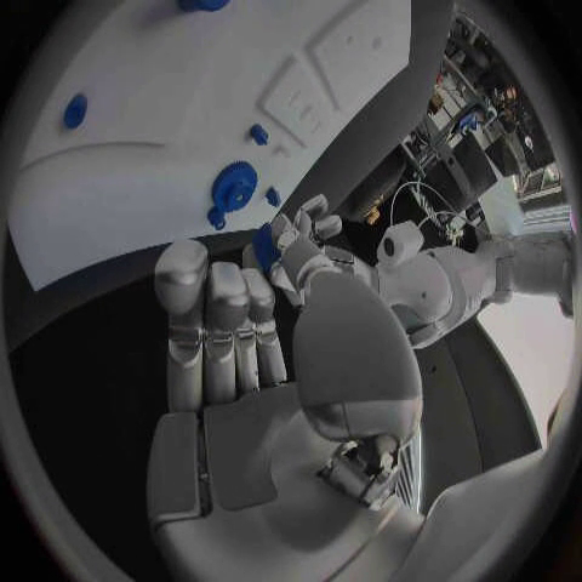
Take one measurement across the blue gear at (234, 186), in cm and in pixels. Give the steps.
Physical size ≈ 7.5 cm
Endpoints: (207, 214), (253, 168)
Size in the image = √((253 − 207)² + (214 − 168)²) = 65 px
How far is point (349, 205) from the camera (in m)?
1.158
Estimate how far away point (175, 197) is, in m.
0.136
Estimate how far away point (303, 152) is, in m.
0.214
